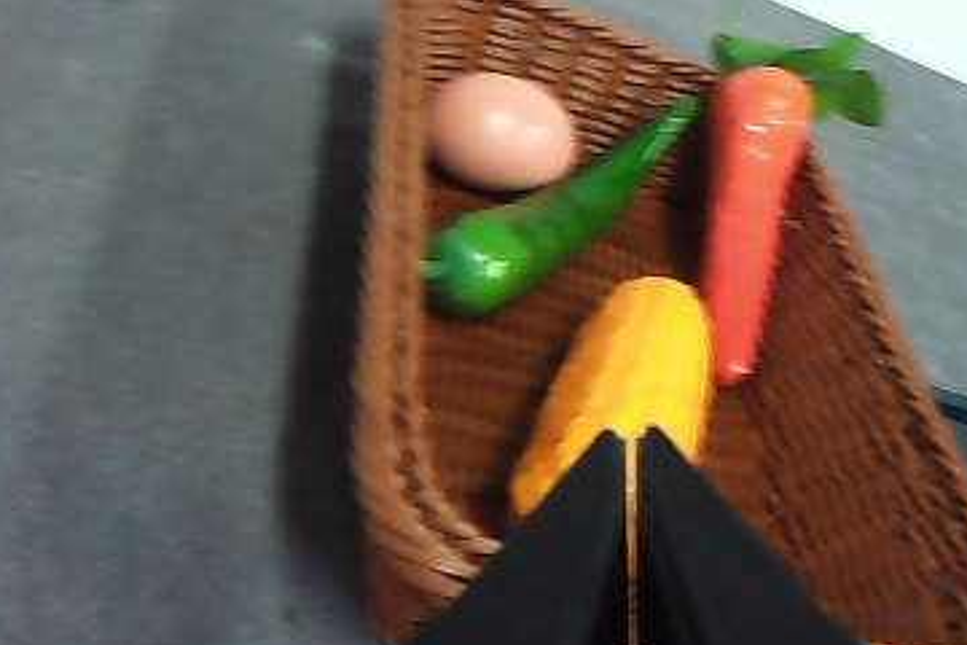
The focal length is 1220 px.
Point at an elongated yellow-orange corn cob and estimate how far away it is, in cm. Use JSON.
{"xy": [619, 393], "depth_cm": 33.9}
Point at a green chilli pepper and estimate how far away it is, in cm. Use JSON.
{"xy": [538, 227], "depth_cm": 41.1}
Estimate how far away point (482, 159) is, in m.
0.449
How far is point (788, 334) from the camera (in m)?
0.460
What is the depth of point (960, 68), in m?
0.969
